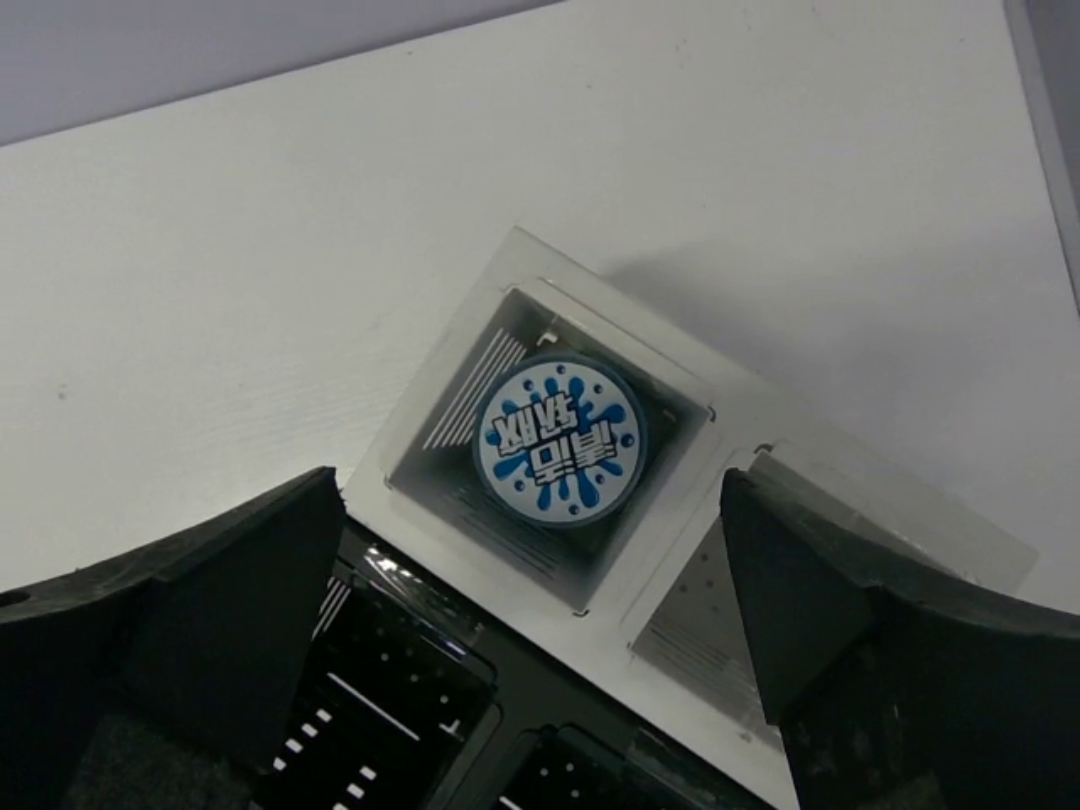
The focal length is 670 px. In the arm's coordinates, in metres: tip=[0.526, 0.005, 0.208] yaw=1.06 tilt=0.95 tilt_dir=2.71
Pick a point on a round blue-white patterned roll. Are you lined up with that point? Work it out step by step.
Round blue-white patterned roll: at (561, 437)
Spot straight below the gripper: (542, 480)
Error right in the picture ~ 0.005 m
Error up in the picture ~ 0.012 m
Picture right, in the arm's axes = (cos(yaw), sin(yaw)) = (cos(1.06), sin(1.06)) = (0.489, 0.872)
Picture up, in the arm's axes = (-sin(yaw), cos(yaw)) = (-0.872, 0.489)
Move = error right * picture right + error up * picture up = 0.005 * (0.489, 0.872) + 0.012 * (-0.872, 0.489) = (-0.008, 0.010) m
Goal = tip + move = (0.526, 0.005) + (-0.008, 0.010) = (0.518, 0.015) m
Length of the move = sqrt((-0.008)**2 + 0.010**2) = 0.013 m
Lined up (within 0.02 m)? 0.013 < 0.02, so yes
